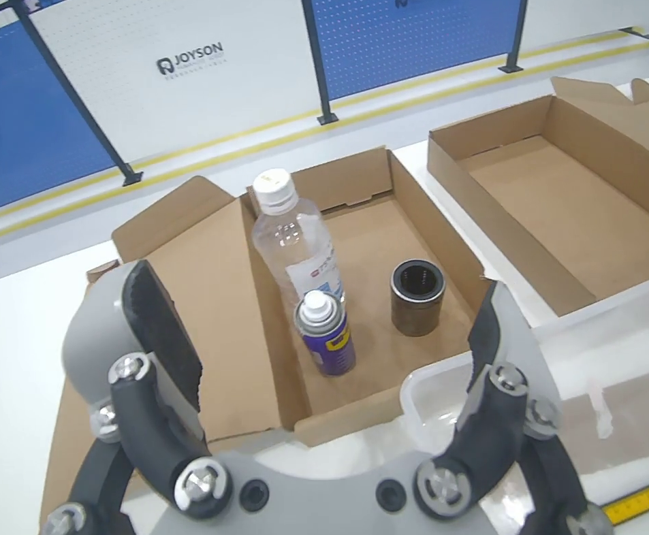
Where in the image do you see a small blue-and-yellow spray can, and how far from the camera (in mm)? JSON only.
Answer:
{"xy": [323, 333], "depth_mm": 263}

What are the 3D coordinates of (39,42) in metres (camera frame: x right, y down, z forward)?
(-1.581, -1.250, 1.659)

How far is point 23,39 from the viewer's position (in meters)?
1.627

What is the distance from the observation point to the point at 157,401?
0.258 ft

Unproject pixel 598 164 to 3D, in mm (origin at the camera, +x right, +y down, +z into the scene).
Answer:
(384, -145, 440)

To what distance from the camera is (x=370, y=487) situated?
6.1 centimetres

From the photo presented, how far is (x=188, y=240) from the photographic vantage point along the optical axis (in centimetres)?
44.0

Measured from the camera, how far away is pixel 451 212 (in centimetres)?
45.1

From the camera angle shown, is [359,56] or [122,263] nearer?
[122,263]

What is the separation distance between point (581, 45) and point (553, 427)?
3.525 meters

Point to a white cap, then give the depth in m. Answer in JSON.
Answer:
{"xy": [274, 190], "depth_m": 0.243}

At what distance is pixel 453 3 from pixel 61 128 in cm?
267.3

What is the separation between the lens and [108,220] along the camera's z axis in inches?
81.93

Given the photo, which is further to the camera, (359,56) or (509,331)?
(359,56)

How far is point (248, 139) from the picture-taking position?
235.7 centimetres

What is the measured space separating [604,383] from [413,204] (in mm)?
272

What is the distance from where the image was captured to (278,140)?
7.450 ft

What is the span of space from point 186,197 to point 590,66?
301.4cm

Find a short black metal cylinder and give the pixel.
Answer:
[415, 296]

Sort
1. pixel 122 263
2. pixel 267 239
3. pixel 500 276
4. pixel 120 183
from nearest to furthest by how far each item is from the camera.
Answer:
pixel 267 239 < pixel 500 276 < pixel 122 263 < pixel 120 183
